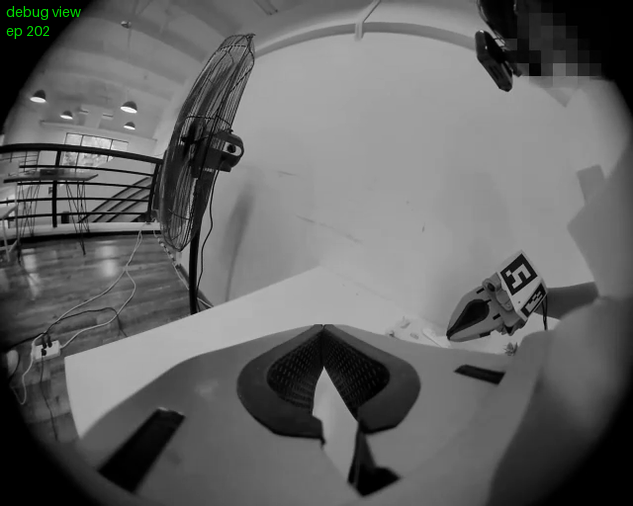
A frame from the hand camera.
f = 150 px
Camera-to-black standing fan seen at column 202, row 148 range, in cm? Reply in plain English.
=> The z-distance from the camera to the black standing fan seen at column 202, row 148 is 33.8 cm.
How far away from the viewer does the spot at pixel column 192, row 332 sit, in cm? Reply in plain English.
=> The camera is separated from the spot at pixel column 192, row 332 by 13.3 cm.
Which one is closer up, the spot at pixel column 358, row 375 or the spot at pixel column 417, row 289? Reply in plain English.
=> Looking at the spot at pixel column 358, row 375 and the spot at pixel column 417, row 289, the camera sits closer to the spot at pixel column 358, row 375.
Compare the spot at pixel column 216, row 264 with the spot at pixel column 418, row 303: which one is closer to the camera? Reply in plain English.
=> Of the spot at pixel column 216, row 264 and the spot at pixel column 418, row 303, nearest the camera position is the spot at pixel column 418, row 303.
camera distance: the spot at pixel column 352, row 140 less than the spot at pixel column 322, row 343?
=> Nope
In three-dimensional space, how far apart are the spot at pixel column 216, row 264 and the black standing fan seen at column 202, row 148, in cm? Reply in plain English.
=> The distance separating the spot at pixel column 216, row 264 and the black standing fan seen at column 202, row 148 is roughly 66.8 cm.
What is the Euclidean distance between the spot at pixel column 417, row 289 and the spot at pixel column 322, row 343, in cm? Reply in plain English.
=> Between the spot at pixel column 417, row 289 and the spot at pixel column 322, row 343, the distance is 43.4 cm.
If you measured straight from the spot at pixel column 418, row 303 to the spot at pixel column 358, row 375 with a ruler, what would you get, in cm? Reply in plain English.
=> Straight-line distance, the spot at pixel column 418, row 303 to the spot at pixel column 358, row 375: 45.7 cm.
